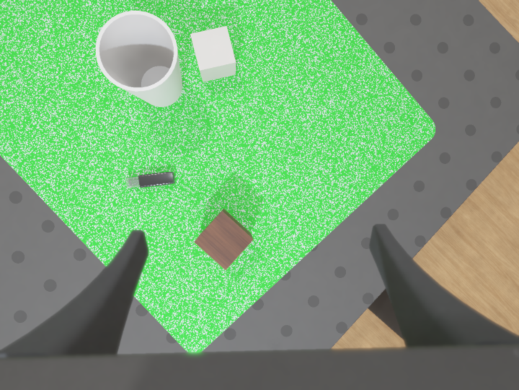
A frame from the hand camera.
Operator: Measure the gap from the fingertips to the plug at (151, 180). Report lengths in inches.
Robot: Looks like 11.9 in.
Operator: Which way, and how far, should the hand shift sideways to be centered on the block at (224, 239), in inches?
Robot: Roughly 1.3 in left.
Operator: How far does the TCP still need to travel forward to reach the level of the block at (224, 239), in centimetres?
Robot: It's 18.7 cm.
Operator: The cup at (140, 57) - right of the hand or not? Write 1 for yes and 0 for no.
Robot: 0
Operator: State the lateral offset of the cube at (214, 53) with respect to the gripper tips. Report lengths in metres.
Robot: Looks like 0.044 m left.
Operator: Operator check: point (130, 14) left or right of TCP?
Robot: Left, no doubt.
